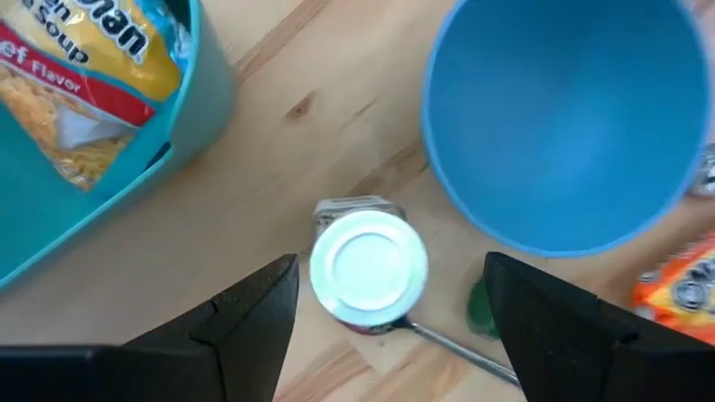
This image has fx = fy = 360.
(1) Relative to the gripper, how far over to the left or right is the white-lidded spice jar at (x=366, y=266) in inches? Reply in plain English.
Solution: Something like 0.3 in to the left.
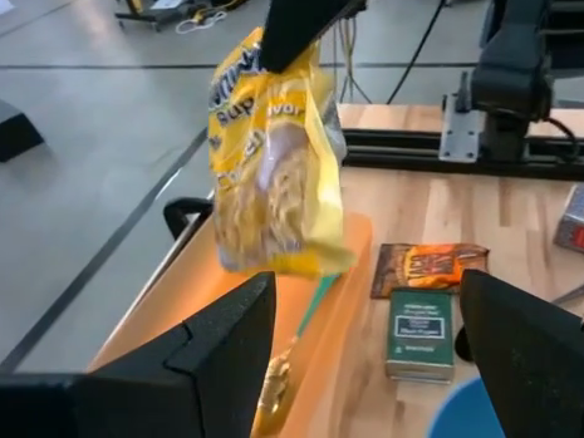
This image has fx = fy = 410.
(2) Relative to the gripper, how far over to the left or right is the yellow Maruchan ramen packet at (x=273, y=162) in inches? Reply in plain English.
Solution: Something like 1.3 in to the left.
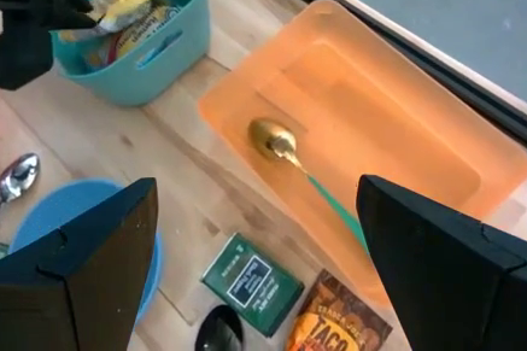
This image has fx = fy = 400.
(3) Relative to the gripper, how far over to the left or right is the packet at (x=126, y=1) in inches? Reply in plain English.
Solution: Something like 4.9 in to the left.
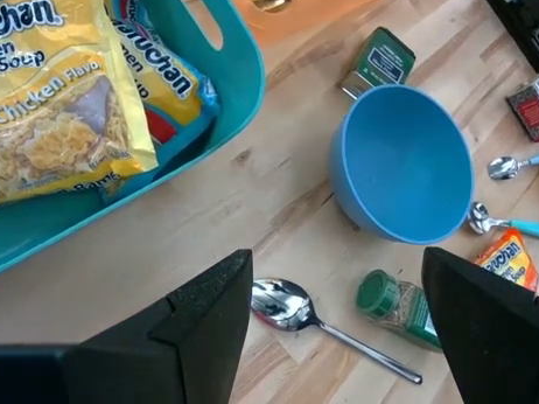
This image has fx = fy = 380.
(4) Relative to the gripper, how far over to the left or right is the ramen at (x=29, y=112) in inches? Reply in plain English.
Solution: Something like 6.9 in to the left.
